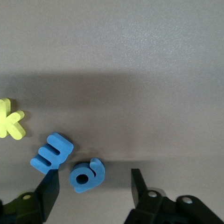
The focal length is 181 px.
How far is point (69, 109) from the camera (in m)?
0.15
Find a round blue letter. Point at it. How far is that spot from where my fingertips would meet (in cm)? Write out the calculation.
Where the fingertips would meet: pixel (94, 178), depth ≈ 16.4 cm
Round blue letter: pixel (87, 175), depth ≈ 15.8 cm
Forward = object depth - fingertip depth = 15.8 - 16.4 = -0.6 cm
Right of the fingertips ≈ -0.6 cm
Down from the fingertips ≈ -0.5 cm
Distance = √(forward² + right² + down²) = √((-0.6)² + (-0.6)² + (-0.5)²) = 1.0 cm
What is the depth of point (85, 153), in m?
0.16
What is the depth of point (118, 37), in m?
0.14
